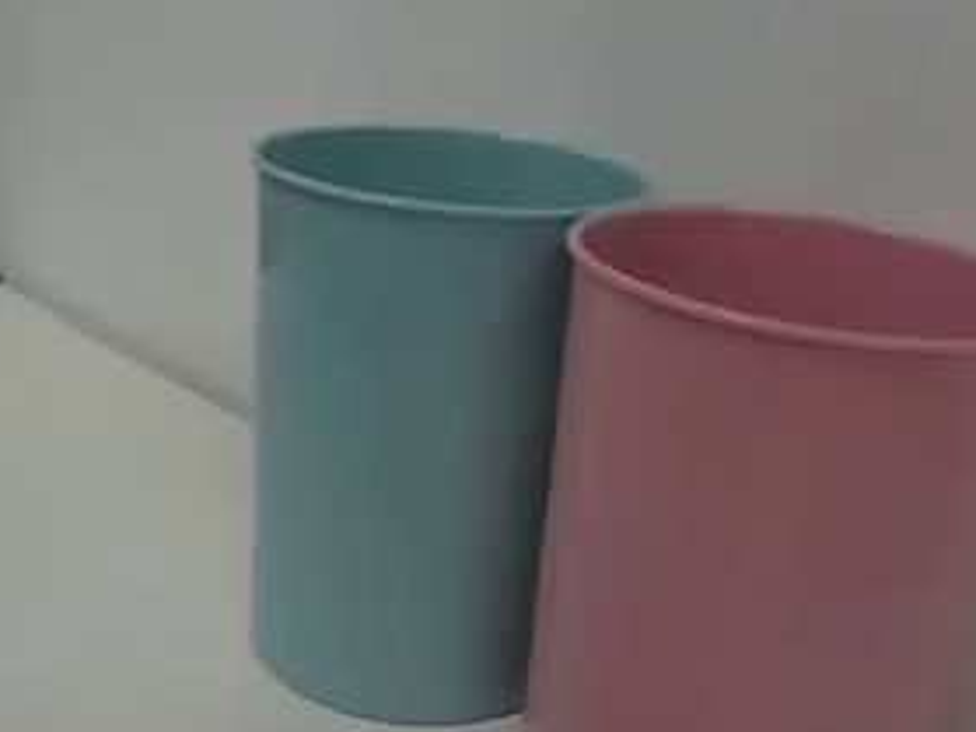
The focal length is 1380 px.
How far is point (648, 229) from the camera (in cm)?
51.0
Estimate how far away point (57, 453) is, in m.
0.807
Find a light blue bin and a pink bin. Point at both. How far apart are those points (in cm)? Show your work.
Light blue bin: at (407, 323), depth ≈ 50.6 cm
Pink bin: at (774, 513), depth ≈ 41.4 cm
Gap across the image ≈ 13.3 cm
Depth gap = 50.6 − 41.4 = 9.2 cm
Straight-line distance = √(gap across the image² + depth gap²) = √(13.3² + 9.2²) = 16.2 cm
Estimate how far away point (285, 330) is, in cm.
54.2
